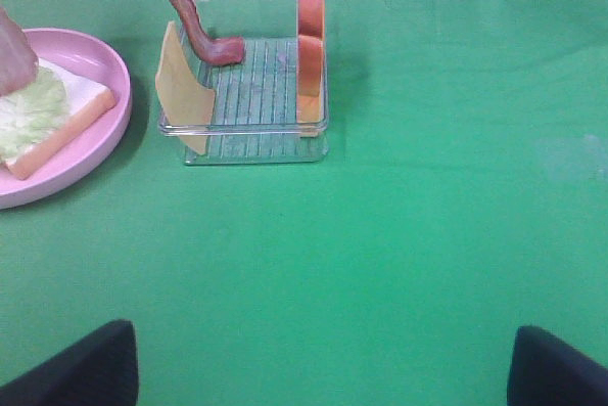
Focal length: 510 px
Q1. To drag the bacon at (221, 51) away from the cheese slice at (89, 99), should I pull it leftward in the picture? Return JSON.
A1. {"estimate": "no"}

Q2. If the photo were cut vertically halfway between the cheese slice at (89, 99) and the bacon at (221, 51), would the cheese slice at (89, 99) be on the left or right piece? Return JSON.
A2. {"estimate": "left"}

